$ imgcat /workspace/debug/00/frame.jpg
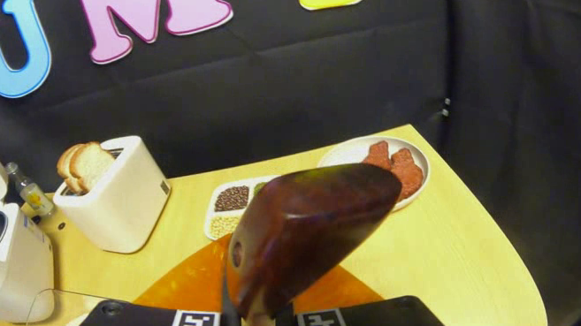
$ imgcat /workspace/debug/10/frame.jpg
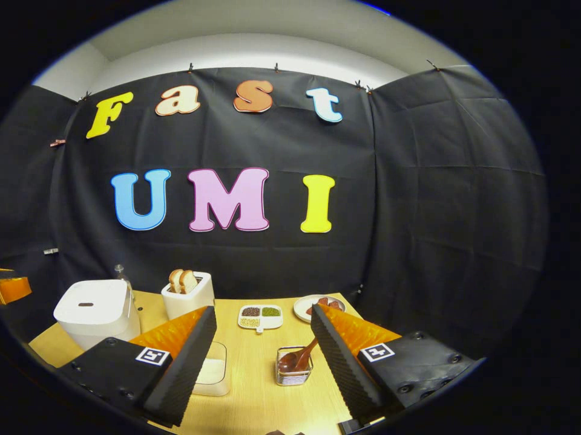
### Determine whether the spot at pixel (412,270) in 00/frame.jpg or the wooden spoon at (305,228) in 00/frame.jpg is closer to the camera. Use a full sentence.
Weighing the spot at pixel (412,270) in 00/frame.jpg against the wooden spoon at (305,228) in 00/frame.jpg for camera distance, the nearer is the wooden spoon at (305,228) in 00/frame.jpg.

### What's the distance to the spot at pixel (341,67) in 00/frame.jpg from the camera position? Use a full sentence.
In camera coordinates, the spot at pixel (341,67) in 00/frame.jpg has a depth of 628 mm.

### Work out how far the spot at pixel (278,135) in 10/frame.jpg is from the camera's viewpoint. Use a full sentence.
The range from the camera to the spot at pixel (278,135) in 10/frame.jpg is 852 mm.

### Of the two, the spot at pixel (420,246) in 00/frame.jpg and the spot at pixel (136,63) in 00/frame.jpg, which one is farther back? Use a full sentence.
Of the two, the spot at pixel (420,246) in 00/frame.jpg and the spot at pixel (136,63) in 00/frame.jpg, the farther is the spot at pixel (136,63) in 00/frame.jpg.

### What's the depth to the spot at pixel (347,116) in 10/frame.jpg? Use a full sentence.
The camera sees the spot at pixel (347,116) in 10/frame.jpg at a depth of 989 mm.

